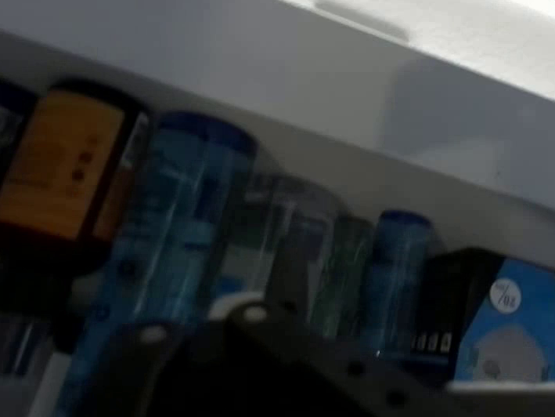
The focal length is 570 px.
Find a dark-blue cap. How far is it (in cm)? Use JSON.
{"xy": [196, 123], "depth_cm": 25.2}
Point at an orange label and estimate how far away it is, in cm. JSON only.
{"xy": [74, 125], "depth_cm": 23.2}
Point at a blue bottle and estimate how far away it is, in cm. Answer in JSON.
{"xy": [405, 233], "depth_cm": 32.6}
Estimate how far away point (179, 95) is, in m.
0.240
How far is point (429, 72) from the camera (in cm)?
27.2
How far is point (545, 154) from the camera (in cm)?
28.1
